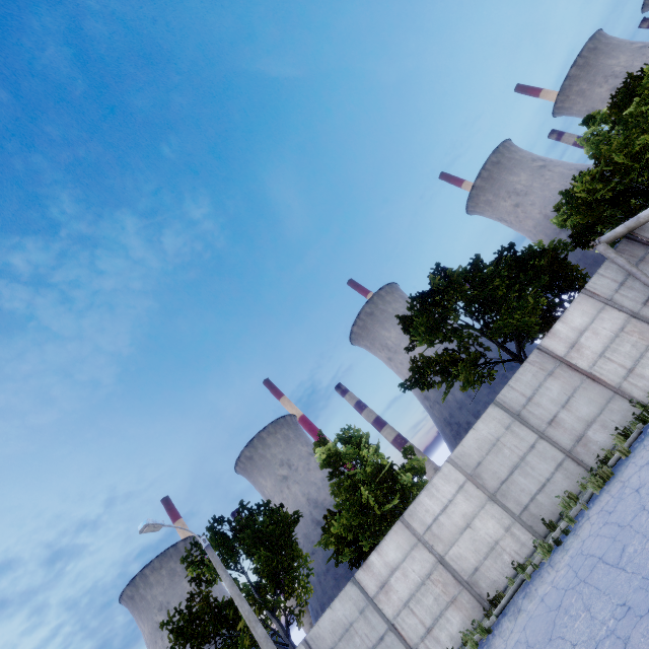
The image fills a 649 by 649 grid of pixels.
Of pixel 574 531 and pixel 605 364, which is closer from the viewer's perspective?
pixel 574 531

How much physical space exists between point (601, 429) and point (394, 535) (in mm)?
8389

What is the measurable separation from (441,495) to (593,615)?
5686 millimetres

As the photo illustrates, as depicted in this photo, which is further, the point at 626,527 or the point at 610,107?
the point at 610,107

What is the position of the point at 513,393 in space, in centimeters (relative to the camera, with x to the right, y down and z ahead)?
(747, 274, 1281)

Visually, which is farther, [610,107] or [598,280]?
[610,107]

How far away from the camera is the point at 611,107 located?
23.6 metres

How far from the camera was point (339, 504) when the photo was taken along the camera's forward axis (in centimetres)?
1811

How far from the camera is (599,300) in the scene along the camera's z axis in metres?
12.8

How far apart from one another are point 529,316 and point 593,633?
1203cm

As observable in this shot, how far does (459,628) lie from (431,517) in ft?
10.7

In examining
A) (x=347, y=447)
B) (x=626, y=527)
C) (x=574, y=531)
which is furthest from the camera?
(x=347, y=447)

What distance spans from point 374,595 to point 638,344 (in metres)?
13.4

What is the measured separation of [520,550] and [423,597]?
3.78 m

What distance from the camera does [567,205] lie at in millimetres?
18641

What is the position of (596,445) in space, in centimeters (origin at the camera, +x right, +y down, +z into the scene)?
(952, 424, 1135)

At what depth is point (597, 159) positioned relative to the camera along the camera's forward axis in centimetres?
1669

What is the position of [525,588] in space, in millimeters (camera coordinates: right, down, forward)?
(6111, 8020, 9852)

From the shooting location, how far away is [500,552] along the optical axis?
36.8 feet

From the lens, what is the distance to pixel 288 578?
58.5 feet

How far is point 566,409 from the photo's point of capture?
12031 millimetres

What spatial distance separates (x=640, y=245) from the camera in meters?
12.9

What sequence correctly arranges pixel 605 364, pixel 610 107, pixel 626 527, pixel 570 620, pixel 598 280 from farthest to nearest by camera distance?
pixel 610 107 → pixel 598 280 → pixel 605 364 → pixel 626 527 → pixel 570 620
